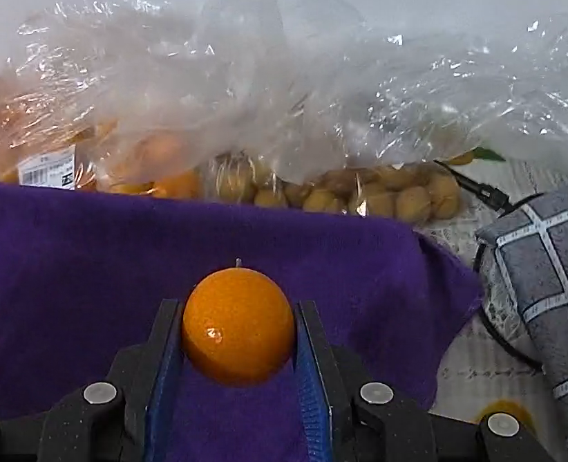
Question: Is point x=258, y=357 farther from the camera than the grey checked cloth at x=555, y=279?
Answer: No

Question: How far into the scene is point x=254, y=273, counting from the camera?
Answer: From the look of it, point x=254, y=273 is 11.6 centimeters from the camera.

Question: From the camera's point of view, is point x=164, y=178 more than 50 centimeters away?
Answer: No

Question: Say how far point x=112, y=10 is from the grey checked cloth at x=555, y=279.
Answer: The distance from point x=112, y=10 to the grey checked cloth at x=555, y=279 is 30.2 centimeters.

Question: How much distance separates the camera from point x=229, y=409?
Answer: Along the camera's viewing axis, point x=229, y=409 is 18.9 centimeters out.

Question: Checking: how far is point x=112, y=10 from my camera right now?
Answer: Measured from the camera, point x=112, y=10 is 22.6 centimeters away.

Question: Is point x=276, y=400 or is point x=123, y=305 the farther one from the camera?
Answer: Checking point x=276, y=400 against point x=123, y=305, the farther from the camera turns out to be point x=123, y=305.

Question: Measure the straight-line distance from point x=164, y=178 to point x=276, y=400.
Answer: Straight-line distance, point x=164, y=178 to point x=276, y=400: 14.8 centimeters.

